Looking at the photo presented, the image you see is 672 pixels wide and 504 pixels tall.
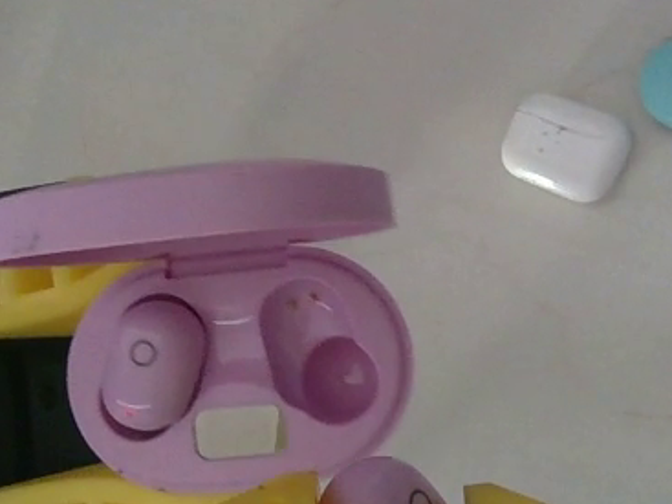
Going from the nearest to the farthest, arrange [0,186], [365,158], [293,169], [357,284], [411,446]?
1. [293,169]
2. [357,284]
3. [411,446]
4. [365,158]
5. [0,186]

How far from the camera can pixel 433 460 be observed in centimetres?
37.6

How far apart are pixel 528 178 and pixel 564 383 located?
0.337ft

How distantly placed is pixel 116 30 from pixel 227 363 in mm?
497

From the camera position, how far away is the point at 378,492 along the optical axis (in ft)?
0.271

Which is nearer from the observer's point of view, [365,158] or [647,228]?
[647,228]

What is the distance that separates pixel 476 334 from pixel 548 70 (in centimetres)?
14.2

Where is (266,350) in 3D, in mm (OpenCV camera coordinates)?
(-11, 16, 120)

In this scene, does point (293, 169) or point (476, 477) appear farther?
point (476, 477)

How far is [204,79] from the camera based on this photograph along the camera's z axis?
499mm

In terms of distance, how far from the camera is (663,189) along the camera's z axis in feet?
1.080

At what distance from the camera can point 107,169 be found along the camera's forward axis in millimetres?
541

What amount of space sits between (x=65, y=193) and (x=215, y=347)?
1.55 inches

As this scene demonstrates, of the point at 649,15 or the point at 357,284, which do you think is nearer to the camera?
the point at 357,284

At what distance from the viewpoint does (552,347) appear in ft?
1.146

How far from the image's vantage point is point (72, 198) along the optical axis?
0.091m

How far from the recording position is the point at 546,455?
34.4 cm

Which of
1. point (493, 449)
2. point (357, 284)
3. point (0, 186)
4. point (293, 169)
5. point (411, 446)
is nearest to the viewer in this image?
point (293, 169)

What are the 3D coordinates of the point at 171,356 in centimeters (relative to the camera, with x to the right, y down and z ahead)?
(-2.6, 1.6, 11.4)

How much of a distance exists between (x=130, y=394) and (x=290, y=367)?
2.5 cm

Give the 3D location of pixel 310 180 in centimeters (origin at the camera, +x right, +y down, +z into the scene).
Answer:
(-0.3, -0.9, 9.2)

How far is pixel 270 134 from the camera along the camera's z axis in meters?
0.462

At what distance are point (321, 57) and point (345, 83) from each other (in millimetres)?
26
